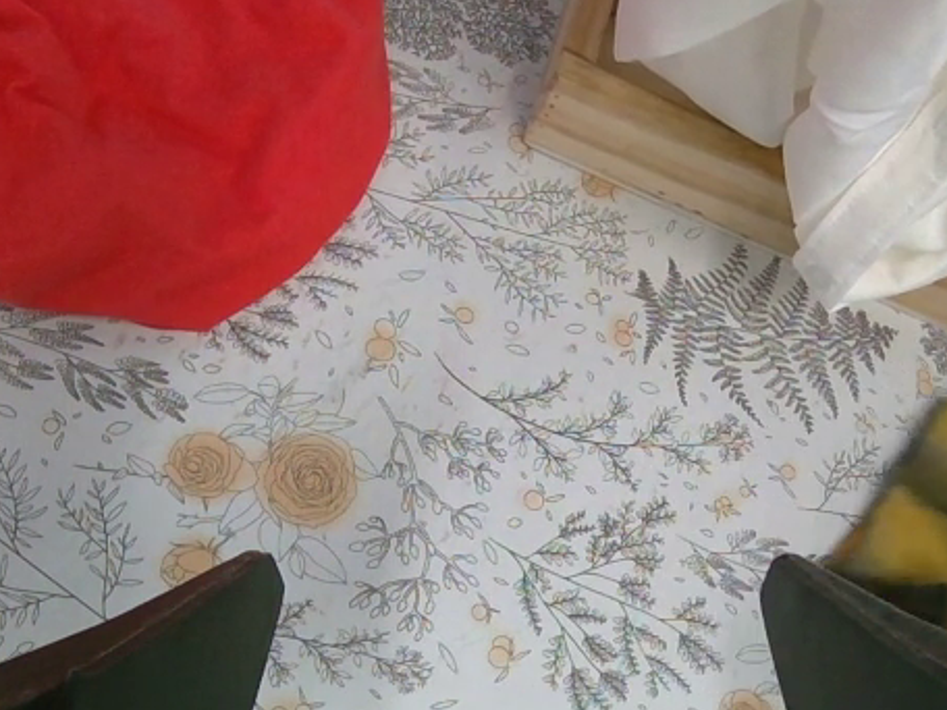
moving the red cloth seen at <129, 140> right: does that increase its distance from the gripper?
No
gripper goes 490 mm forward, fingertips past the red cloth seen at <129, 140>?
Yes
